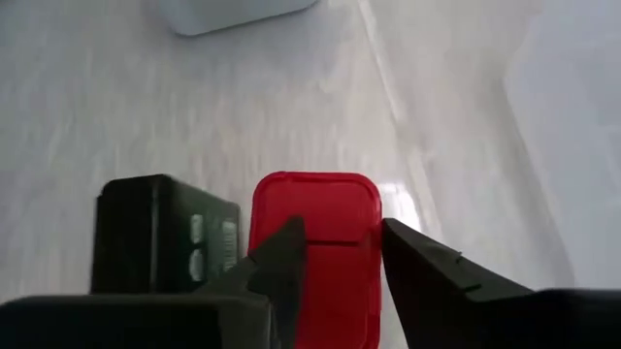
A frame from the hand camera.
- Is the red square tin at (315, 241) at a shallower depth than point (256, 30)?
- yes
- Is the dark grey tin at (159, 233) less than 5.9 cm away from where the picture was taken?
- no
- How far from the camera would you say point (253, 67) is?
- 22.9 cm
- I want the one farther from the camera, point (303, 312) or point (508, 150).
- point (508, 150)
